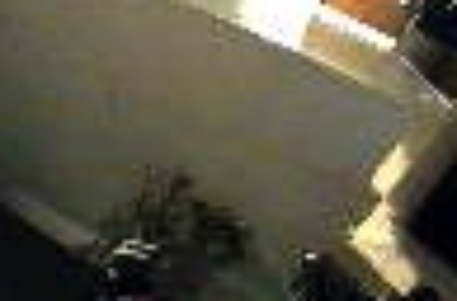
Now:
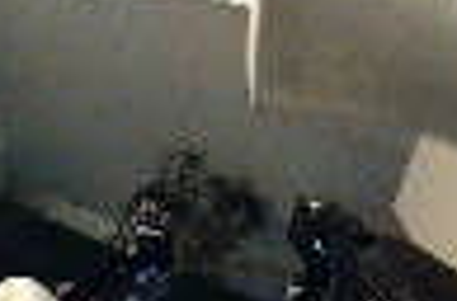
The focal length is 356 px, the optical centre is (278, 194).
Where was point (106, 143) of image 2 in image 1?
[91, 149]
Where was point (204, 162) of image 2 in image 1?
[193, 187]
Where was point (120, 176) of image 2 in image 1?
[101, 185]
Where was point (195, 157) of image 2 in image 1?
[185, 181]
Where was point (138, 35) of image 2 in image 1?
[146, 44]
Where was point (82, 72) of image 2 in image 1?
[79, 72]
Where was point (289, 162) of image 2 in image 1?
[281, 199]
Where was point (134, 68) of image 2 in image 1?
[135, 77]
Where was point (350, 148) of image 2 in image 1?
[345, 194]
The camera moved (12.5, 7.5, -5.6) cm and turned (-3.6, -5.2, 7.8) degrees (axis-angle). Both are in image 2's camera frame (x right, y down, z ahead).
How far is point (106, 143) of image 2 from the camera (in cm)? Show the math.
Match in image 1: (91, 149)
Lens distortion: too large to triangulate
Depth by eye ≈ 225.2 cm
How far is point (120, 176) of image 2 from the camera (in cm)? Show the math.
Match in image 1: (101, 185)
Lens distortion: too large to triangulate
Depth by eye ≈ 236.6 cm
